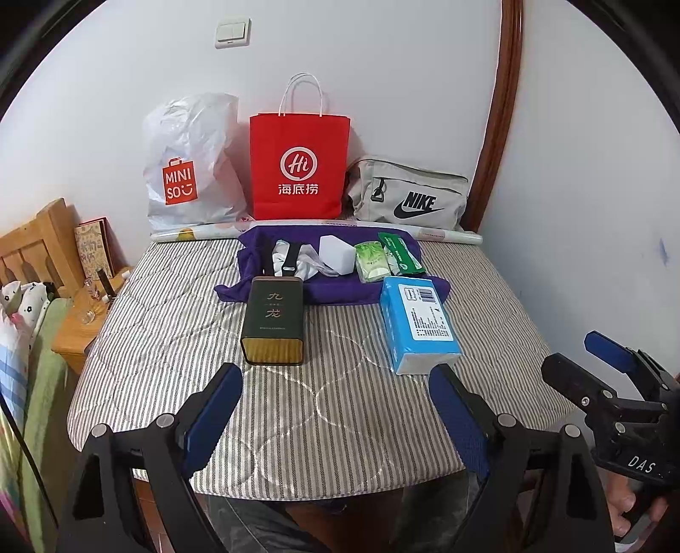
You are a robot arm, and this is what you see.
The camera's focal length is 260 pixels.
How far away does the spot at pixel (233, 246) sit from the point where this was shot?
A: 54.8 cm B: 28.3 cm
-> A
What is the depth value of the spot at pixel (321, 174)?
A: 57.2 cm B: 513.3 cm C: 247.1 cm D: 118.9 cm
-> A
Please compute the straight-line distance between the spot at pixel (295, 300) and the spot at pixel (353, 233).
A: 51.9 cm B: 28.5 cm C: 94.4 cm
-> B
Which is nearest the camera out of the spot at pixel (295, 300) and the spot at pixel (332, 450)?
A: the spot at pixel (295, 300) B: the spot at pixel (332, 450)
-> B
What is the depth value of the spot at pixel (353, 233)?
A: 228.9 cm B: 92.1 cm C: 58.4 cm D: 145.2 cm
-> C
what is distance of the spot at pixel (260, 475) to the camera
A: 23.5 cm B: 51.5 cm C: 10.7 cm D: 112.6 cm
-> A
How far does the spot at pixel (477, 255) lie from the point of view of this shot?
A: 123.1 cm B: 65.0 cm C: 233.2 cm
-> B
